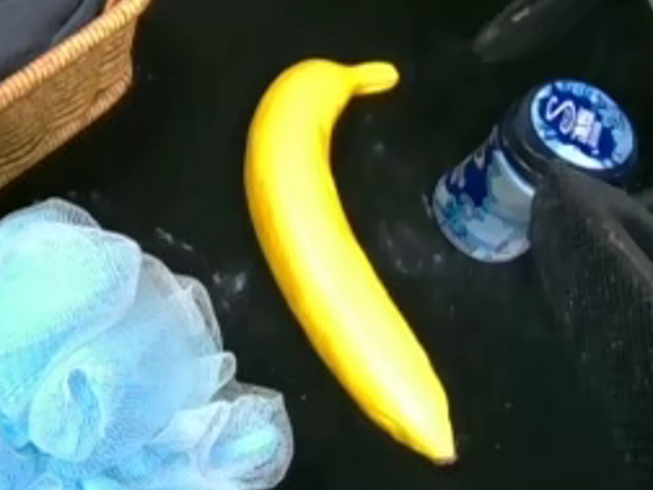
How far off is point <467, 6> from whoever took this picture, in m? I'd say 0.463 metres.
Is distance camera to point <226, 76> smaller than 0.7 metres? Reply YES or NO. YES
am i right that point <519, 486> is further from camera than point <643, 400>
Reply YES or NO. YES
Distance of point <304, 229> from the lens, in m? That's 0.343 metres.
From this vantage point, how far off is point <475, 276>, in m? About 0.396 metres from the camera.
Please tell me the depth of point <449, 343> as seen from the camera. (in m) 0.378 metres or so.
What is the true 3D distance from point <226, 76> to point <467, 6>, in m? Best guess: 0.144 metres.
